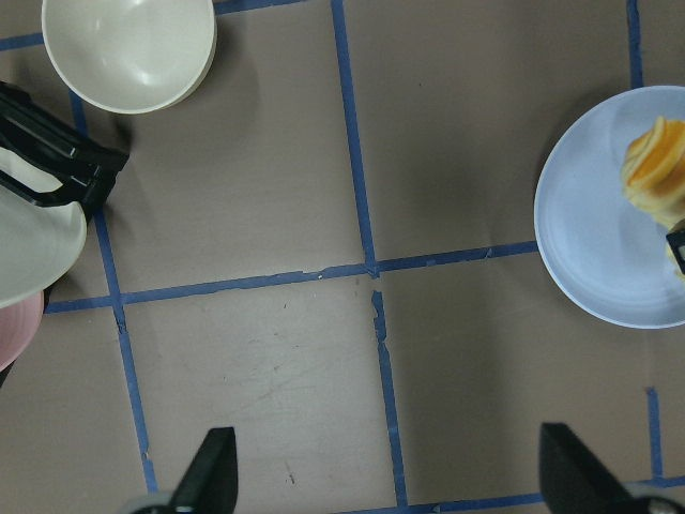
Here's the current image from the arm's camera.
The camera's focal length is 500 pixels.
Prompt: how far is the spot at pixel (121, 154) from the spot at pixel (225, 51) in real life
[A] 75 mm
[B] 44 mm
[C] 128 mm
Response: [C]

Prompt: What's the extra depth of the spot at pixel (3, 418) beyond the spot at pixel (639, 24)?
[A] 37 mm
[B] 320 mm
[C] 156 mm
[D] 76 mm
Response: [D]

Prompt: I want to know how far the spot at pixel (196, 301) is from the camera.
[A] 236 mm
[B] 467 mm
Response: [B]

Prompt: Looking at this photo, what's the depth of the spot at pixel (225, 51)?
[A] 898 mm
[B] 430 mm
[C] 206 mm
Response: [B]

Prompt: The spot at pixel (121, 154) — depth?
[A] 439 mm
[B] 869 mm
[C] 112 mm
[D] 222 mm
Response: [A]

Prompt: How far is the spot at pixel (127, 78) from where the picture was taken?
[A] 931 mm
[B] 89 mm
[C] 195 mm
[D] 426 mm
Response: [D]

